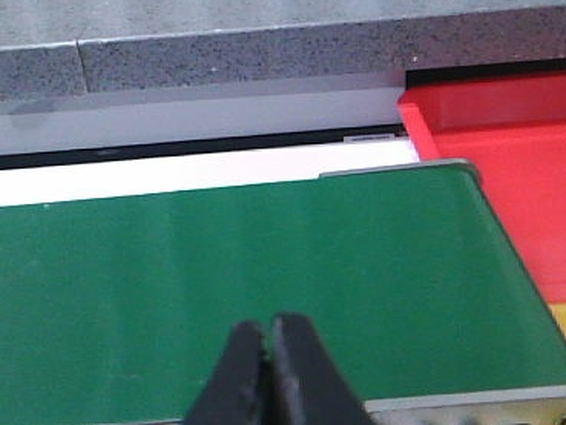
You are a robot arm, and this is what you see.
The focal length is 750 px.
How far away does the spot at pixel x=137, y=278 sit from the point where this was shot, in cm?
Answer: 31.4 cm
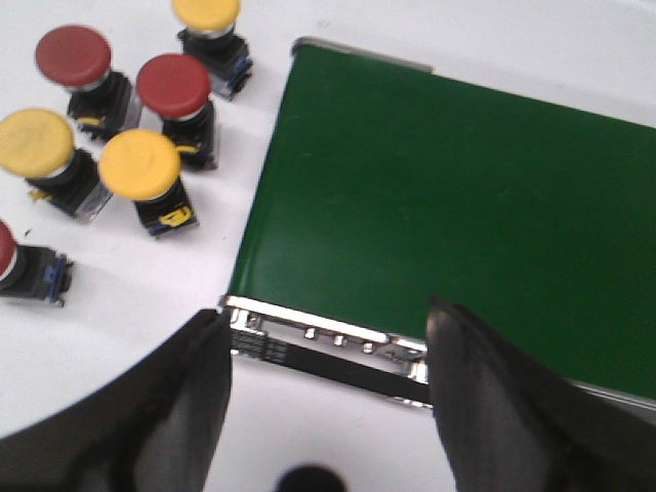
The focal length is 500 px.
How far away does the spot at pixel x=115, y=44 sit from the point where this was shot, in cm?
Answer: 35.6 cm
